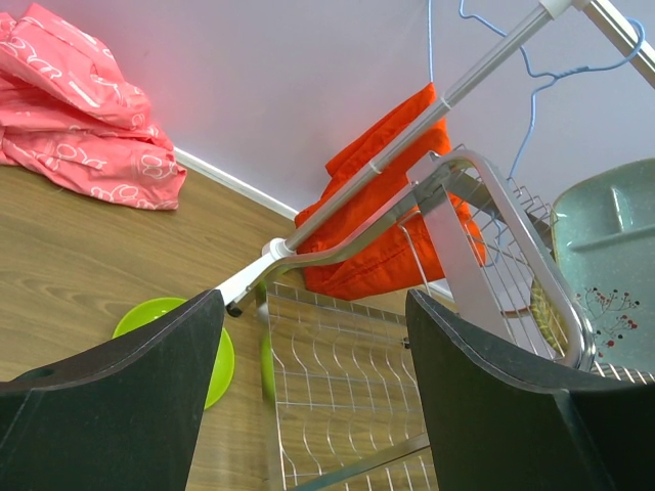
end effector approach offset of the lime green plate located at column 148, row 311 (cm) = 18.2
the lime green plate located at column 148, row 311 left/right of gripper = left
